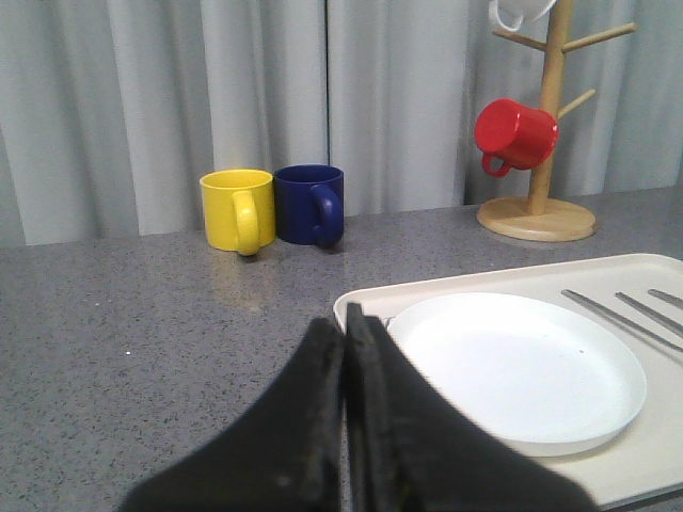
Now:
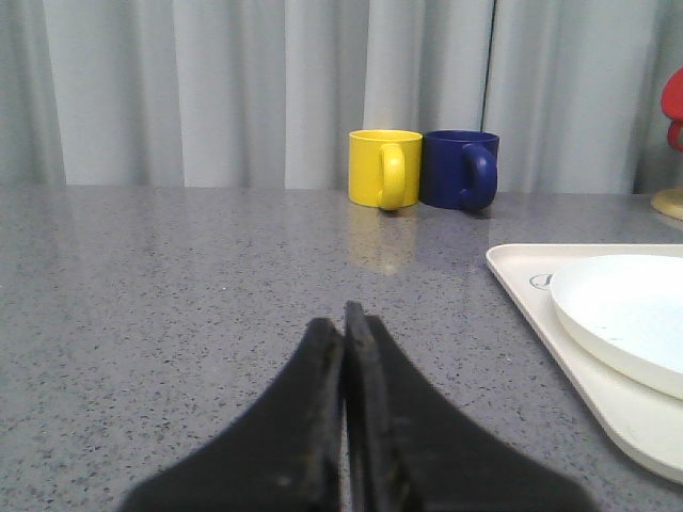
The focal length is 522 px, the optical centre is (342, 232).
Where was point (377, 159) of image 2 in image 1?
[229, 207]
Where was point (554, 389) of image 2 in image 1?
hidden
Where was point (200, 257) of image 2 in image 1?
[48, 349]
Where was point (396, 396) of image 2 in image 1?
on the gripper
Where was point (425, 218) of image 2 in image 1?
[282, 259]
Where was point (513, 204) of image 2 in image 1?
[363, 230]
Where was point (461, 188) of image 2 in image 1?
[313, 225]
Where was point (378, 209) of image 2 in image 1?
[236, 254]
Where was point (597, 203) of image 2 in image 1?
[434, 220]
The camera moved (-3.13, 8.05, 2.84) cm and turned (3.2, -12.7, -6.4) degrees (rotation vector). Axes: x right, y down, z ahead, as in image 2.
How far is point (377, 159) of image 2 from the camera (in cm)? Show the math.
Same point in image 1: (229, 207)
Lens distortion: small
Corrected for the turn = (229, 207) rotated by (-3.2, 12.7, 6.4) degrees = (348, 231)
Shift in y = 231 − 159 = 72 px
Pixels from centre = 231 − 232 = -1 px
Depth = (focal length × move down − pixels from centre × move ahead) ÷ shift = (522 × 8.05 − (-1) × 2.84) ÷ 72 = (4202.1 − (-2.84)) ÷ 72 = 4204.94 ÷ 72 = 58.4 cm
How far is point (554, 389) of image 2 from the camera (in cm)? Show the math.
Same point in image 1: hidden, so can't triangulate
Depth by eye ≈ 28.1 cm
